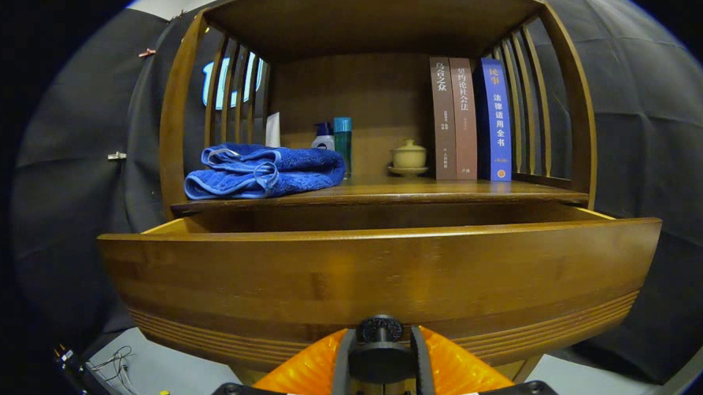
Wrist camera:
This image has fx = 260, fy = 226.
Operator: From this vantage point, how far off is the folded blue towel seen at (263, 168) (cm)? Format: JSON
Robot: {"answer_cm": 27.7}
Operator: From this vantage point, how far off is the saucer seen at (408, 171) (cm)? Format: JSON
Robot: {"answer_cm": 48.5}
Operator: From this vantage point, how far off is the small bottle seen at (323, 138) (cm)? Format: JSON
Robot: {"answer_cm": 53.5}
Operator: From this vantage point, how far off is pixel (503, 65) (cm)? Format: JSON
Robot: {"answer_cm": 41.2}
